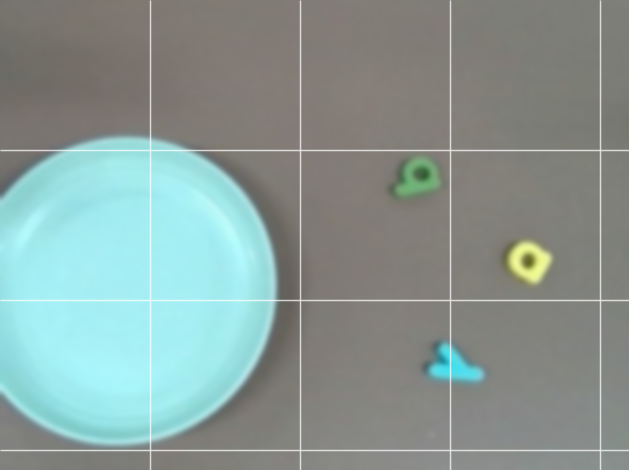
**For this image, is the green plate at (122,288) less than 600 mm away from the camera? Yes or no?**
Yes

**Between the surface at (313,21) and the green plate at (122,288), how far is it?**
239 mm

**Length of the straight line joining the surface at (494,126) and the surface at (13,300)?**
354 mm

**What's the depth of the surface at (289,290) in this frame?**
533 mm

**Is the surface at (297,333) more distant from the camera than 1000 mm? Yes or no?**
No

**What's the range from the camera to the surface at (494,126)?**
573 mm

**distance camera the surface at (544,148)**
573 mm

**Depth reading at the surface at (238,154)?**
548 mm

